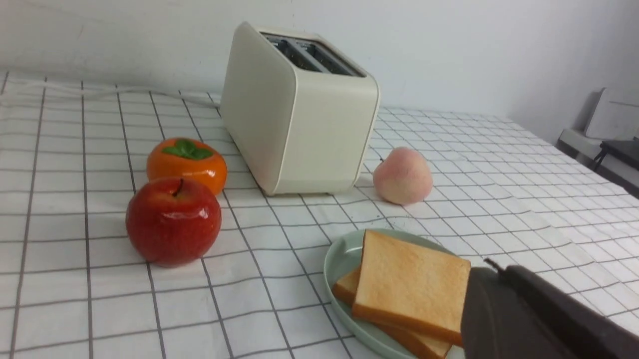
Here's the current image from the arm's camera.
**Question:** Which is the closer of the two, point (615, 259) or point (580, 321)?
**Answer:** That would be point (580, 321).

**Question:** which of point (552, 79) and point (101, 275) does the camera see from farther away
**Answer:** Point (552, 79) is more distant.

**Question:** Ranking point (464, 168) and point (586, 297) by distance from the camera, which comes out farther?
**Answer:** That would be point (464, 168).

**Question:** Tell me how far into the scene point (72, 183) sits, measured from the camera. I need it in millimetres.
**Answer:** Depth: 483 millimeters.

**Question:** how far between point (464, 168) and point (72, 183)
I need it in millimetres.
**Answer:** Around 628 millimeters, point to point.

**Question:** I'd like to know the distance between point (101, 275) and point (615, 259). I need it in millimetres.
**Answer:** My estimate is 690 millimeters.

